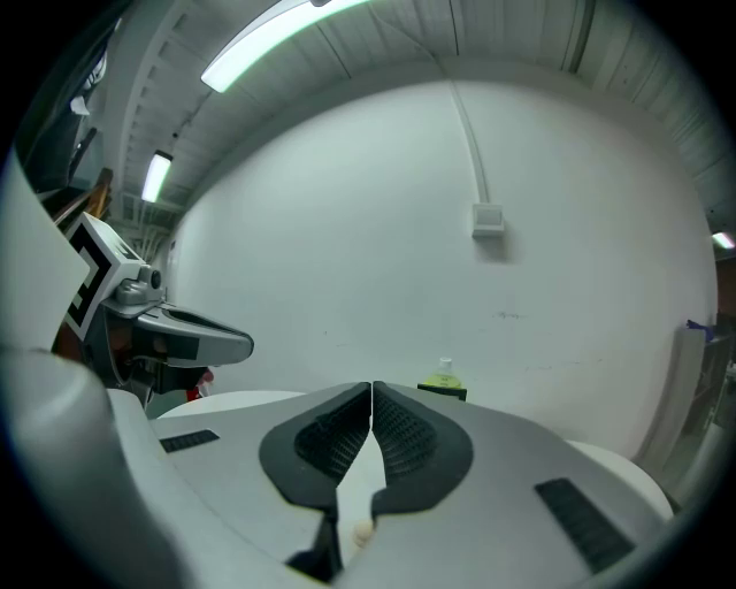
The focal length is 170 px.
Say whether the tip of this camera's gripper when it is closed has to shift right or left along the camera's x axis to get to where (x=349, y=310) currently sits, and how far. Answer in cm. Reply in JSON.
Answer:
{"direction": "left", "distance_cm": 7.6}

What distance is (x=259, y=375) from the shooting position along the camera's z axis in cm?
76.6

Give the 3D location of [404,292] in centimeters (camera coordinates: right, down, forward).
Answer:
(9.6, -1.3, 53.5)

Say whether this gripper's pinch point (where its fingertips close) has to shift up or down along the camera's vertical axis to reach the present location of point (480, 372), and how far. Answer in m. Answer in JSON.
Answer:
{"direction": "down", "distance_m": 0.166}

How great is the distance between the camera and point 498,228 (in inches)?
15.81

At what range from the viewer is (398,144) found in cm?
55.8

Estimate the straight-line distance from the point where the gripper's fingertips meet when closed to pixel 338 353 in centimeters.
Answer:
53.2

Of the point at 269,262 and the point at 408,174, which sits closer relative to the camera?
the point at 408,174

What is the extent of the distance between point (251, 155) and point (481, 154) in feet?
5.04

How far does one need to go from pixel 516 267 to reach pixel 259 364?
3.730 ft

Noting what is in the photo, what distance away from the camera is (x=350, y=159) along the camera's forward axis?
63.1cm

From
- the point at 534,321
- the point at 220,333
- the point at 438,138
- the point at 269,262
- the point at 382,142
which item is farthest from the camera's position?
the point at 269,262

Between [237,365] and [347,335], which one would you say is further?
[237,365]

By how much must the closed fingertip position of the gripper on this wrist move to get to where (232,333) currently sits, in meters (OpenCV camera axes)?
(-0.131, -0.017, 0.037)

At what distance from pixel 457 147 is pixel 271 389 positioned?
1.30 meters

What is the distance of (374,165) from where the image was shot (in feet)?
1.94

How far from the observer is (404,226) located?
54.3 centimetres

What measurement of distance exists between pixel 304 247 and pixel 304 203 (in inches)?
8.72

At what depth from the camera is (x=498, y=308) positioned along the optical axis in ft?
1.43

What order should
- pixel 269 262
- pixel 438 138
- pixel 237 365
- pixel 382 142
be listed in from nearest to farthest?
pixel 438 138 → pixel 382 142 → pixel 269 262 → pixel 237 365

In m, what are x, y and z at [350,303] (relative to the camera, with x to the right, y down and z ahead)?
(-0.079, 0.022, 0.599)

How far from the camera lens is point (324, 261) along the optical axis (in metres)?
0.64

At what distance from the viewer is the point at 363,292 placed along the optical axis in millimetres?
582

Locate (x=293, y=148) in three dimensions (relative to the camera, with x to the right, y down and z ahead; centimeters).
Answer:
(-45.6, -85.1, 77.5)

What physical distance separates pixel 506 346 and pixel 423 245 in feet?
1.28

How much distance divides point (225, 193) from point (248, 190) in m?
0.44

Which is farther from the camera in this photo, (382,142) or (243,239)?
(243,239)
